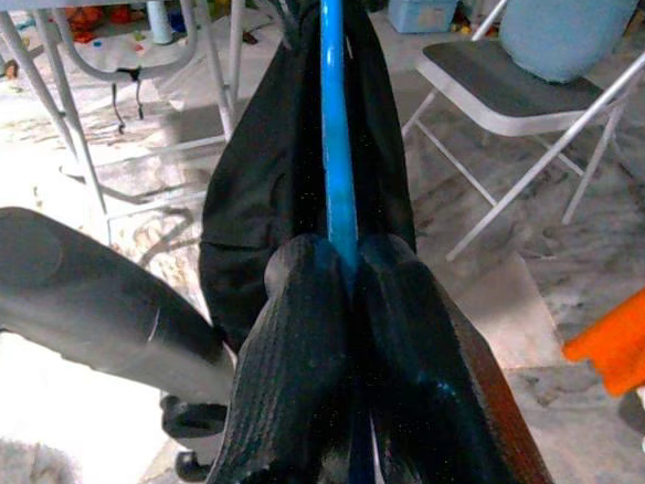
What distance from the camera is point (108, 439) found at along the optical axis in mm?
862

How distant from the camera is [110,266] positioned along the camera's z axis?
1.104ft

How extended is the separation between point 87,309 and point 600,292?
1.153 m

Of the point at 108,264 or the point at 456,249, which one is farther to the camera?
the point at 456,249

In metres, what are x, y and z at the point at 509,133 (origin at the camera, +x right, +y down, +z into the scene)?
(0.383, -0.223, 0.909)

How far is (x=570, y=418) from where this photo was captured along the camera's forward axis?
2.965ft

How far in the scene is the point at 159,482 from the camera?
818 mm

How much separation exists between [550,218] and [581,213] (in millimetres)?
102

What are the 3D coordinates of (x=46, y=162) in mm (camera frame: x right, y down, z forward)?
(-889, -255, 1401)

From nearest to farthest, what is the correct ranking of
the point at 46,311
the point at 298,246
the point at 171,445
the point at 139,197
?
1. the point at 298,246
2. the point at 46,311
3. the point at 171,445
4. the point at 139,197

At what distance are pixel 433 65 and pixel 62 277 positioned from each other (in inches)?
37.21

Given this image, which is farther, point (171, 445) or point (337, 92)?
point (171, 445)

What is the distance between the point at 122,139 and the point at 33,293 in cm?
131.8

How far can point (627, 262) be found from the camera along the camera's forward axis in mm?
1161

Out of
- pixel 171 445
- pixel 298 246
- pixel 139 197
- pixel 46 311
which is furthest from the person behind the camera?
pixel 139 197

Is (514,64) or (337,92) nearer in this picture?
(337,92)

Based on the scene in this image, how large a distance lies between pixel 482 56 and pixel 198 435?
1.007 metres

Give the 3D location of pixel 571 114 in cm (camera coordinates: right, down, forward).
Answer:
(51.8, -26.6, 92.3)

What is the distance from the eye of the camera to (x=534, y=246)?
117.5 centimetres

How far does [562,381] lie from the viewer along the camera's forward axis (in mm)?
948

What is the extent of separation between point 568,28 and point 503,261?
1.775 ft

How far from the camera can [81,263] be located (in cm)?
31.6

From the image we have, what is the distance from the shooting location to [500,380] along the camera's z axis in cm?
6.6
